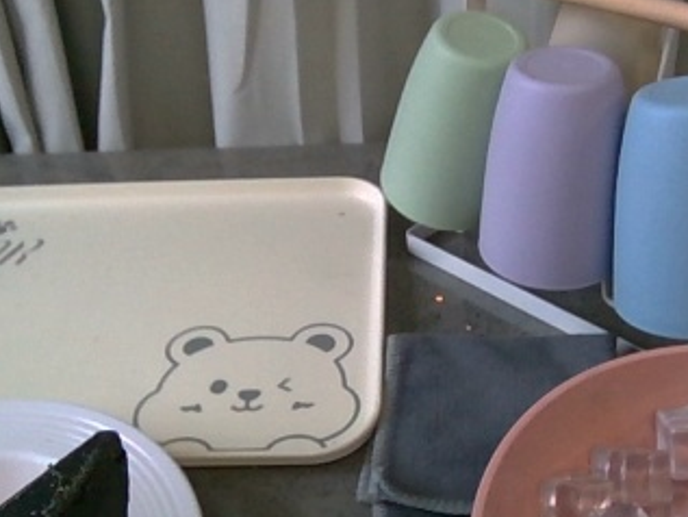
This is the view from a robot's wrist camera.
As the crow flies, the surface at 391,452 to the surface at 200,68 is 0.39 metres.
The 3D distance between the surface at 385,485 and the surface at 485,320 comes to 0.14 metres.
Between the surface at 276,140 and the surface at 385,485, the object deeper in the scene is the surface at 276,140.
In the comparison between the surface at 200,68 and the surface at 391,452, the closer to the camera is the surface at 391,452.
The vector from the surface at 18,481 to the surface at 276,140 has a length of 0.37 metres.
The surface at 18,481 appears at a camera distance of 0.39 metres.
